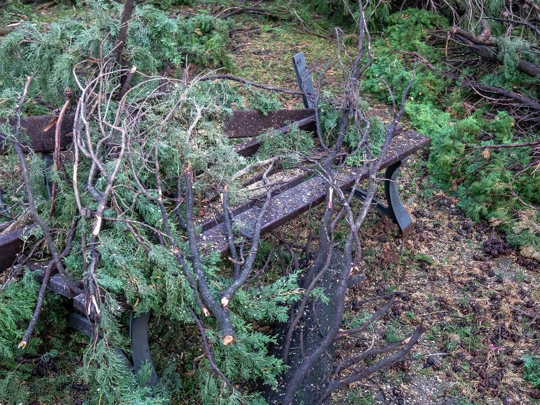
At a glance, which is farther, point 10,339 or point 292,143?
point 292,143

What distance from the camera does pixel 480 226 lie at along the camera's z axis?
3988 mm

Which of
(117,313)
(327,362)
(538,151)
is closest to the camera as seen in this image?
(117,313)

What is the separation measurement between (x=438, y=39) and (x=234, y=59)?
75.5 inches

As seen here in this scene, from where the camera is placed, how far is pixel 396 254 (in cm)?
368

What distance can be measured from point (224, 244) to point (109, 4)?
3.68 m

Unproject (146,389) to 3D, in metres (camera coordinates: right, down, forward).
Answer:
(-0.45, 0.67, 2.13)

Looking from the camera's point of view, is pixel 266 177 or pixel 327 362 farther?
pixel 266 177

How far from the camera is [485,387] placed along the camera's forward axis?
112 inches

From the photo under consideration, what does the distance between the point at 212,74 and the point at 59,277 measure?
1731 millimetres

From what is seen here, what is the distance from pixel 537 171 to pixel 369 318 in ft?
6.25

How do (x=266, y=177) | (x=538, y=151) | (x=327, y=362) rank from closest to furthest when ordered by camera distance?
1. (x=327, y=362)
2. (x=266, y=177)
3. (x=538, y=151)

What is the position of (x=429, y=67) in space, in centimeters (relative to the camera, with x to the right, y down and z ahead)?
(138, -117, 514)

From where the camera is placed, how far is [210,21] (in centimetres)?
549

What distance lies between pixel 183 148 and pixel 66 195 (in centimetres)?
55

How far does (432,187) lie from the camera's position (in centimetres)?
432

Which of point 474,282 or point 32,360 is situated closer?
point 32,360

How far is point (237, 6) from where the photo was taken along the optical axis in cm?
680

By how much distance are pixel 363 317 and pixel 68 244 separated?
1556mm

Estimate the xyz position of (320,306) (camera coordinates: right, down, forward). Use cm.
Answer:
(22, 47, 269)

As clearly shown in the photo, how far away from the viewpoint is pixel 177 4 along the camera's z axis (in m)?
6.72

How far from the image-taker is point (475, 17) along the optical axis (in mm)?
5305

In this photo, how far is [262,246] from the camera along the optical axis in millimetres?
3120
